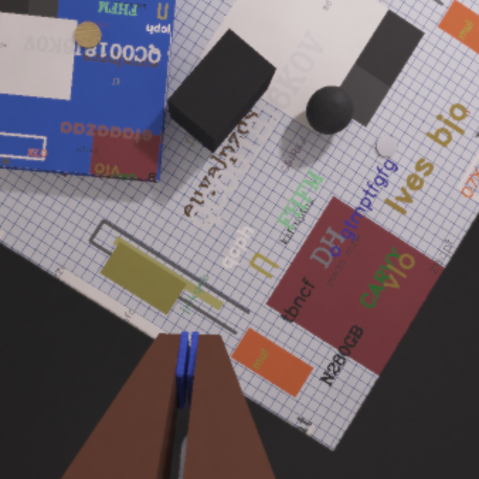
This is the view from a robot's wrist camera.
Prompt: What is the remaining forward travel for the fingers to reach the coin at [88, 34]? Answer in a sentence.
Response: Projected onto the approach axis, the distance from the fingertips to the coin at [88, 34] comes to 30.3 cm.

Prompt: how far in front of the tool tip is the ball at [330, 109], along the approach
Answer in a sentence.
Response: The axial distance from the jaws to the ball at [330, 109] is 26.5 cm.

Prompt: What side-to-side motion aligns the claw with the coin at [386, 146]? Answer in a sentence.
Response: The left-right offset of the coin at [386, 146] with respect to the end effector is 15.0 cm right.

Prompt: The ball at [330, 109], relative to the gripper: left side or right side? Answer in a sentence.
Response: In this image, the ball at [330, 109] sits on the gripper's right.

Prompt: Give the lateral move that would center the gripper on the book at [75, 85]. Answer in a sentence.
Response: The side-to-side move that centers the gripper on the book at [75, 85] is 11.8 cm left.

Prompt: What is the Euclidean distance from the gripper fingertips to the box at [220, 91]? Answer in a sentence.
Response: From the end effector fingertips to the box at [220, 91] it is 25.8 cm.

